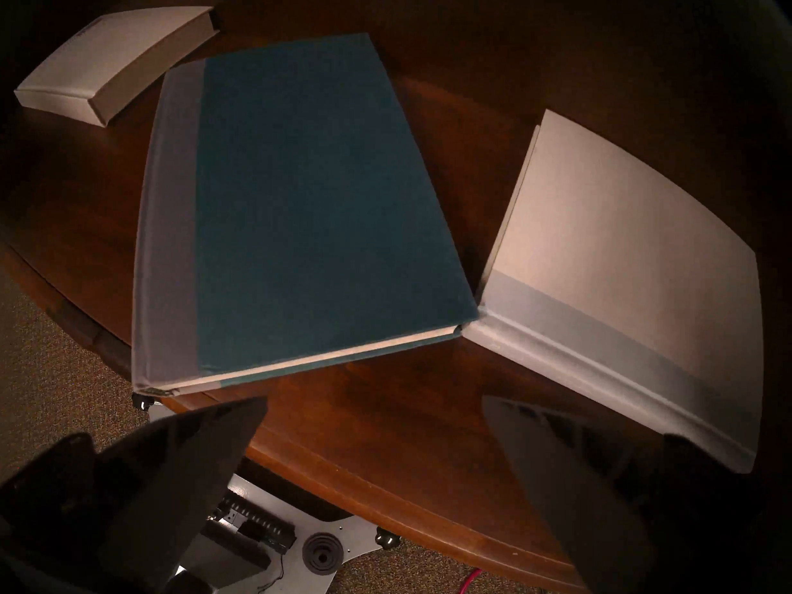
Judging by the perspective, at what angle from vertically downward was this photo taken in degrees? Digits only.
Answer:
23
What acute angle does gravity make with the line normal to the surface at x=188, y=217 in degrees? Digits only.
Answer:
1
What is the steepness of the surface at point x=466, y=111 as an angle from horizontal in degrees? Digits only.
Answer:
0
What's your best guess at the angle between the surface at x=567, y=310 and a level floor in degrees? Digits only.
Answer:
0
